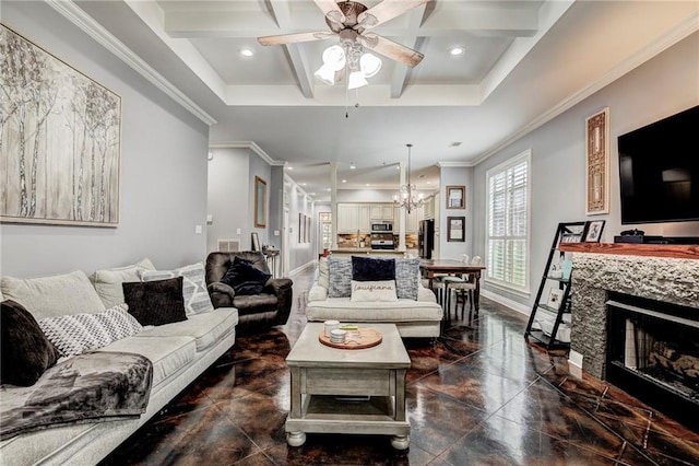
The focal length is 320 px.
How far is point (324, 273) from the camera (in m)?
3.963
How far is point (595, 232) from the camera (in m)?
3.395
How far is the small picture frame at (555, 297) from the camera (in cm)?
373.8
